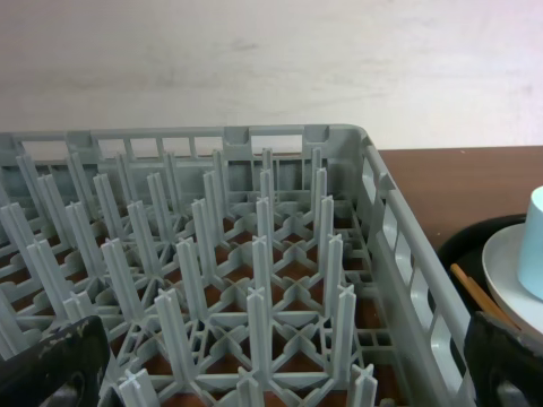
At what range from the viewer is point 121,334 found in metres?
0.29

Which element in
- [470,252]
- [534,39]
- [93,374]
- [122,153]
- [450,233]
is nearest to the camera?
[93,374]

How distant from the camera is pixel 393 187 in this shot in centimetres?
29.8

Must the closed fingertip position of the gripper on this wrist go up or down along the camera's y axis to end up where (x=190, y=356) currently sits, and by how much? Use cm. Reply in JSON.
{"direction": "down", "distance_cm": 7.0}

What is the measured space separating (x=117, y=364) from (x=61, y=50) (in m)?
0.49

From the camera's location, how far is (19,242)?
33.2 cm

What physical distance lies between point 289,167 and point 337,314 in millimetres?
262

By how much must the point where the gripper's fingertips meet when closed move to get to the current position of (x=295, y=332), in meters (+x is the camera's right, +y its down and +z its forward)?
(0.015, 0.065, 0.185)

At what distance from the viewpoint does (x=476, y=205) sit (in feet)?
1.50

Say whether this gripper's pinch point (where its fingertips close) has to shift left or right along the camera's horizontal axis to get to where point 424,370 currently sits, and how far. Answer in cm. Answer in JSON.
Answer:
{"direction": "right", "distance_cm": 8.6}

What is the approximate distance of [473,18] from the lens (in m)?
0.52

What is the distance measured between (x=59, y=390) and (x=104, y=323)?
247mm

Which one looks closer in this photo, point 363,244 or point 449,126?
point 363,244

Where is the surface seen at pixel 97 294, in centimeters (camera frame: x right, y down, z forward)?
(-14.8, 7.8, 32.0)

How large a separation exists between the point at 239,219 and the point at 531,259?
285mm

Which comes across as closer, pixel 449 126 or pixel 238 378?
pixel 238 378

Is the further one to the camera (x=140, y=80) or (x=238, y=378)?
(x=140, y=80)

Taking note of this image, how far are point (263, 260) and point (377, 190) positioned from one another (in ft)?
0.42

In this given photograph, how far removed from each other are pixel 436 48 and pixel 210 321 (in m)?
0.51

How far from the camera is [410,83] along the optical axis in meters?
0.57

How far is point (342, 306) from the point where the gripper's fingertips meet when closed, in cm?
13.2

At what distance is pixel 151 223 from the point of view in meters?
0.42

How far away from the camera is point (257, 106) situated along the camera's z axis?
594mm

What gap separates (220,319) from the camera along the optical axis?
0.979 feet

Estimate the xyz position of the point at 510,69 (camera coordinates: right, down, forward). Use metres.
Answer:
(0.374, -0.210, 0.552)

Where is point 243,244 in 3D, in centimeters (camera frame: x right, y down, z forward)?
(-2.7, 4.1, 36.9)

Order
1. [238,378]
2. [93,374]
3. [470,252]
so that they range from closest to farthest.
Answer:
[93,374], [238,378], [470,252]
